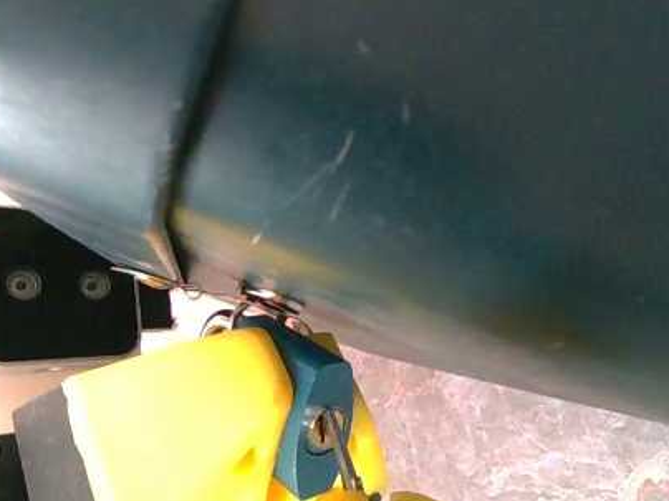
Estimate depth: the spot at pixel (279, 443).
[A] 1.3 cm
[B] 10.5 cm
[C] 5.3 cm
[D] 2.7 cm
B
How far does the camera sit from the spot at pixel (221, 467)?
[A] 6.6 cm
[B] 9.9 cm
B
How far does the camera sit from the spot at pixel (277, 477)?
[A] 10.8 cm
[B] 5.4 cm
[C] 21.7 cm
A
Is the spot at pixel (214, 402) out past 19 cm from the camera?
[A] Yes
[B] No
B
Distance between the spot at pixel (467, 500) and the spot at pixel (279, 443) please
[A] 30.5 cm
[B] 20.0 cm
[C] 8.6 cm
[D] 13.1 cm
B
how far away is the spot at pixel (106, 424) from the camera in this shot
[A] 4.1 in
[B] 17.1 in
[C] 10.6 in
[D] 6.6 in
A
